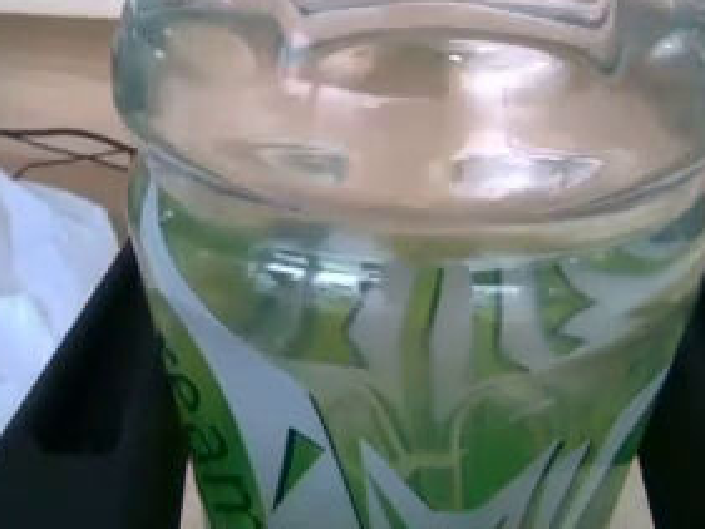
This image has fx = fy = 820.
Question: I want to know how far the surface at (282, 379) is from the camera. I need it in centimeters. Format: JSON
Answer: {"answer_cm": 8.2}

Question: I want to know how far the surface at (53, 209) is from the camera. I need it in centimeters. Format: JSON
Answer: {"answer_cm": 46.4}

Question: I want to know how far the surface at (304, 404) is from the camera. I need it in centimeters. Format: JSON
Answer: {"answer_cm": 8.3}

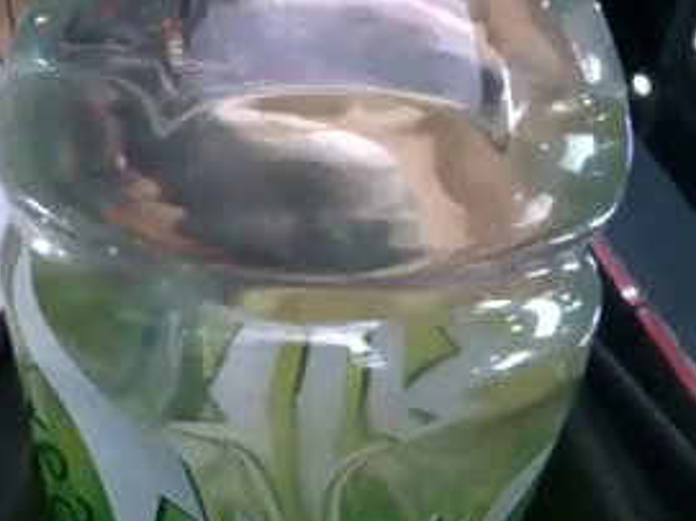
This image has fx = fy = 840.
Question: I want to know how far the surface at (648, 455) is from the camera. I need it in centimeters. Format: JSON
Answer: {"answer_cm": 9.1}

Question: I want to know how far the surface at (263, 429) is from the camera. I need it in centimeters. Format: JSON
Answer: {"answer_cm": 7.7}

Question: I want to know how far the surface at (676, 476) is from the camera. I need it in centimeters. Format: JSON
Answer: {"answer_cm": 8.8}

